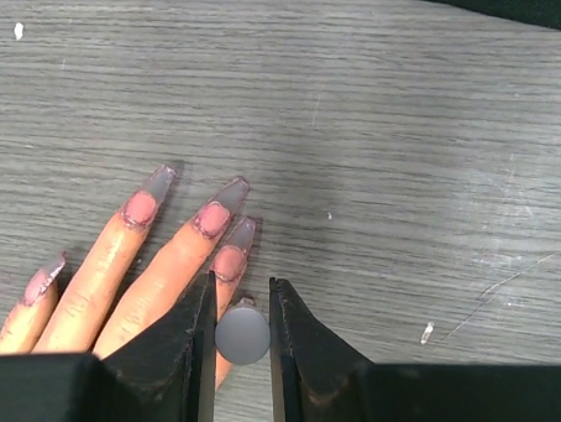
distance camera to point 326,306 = 17.6 cm
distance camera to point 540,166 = 15.6 cm
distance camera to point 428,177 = 16.2 cm
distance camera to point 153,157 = 17.6 cm
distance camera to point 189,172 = 17.5 cm
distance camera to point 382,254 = 16.9 cm
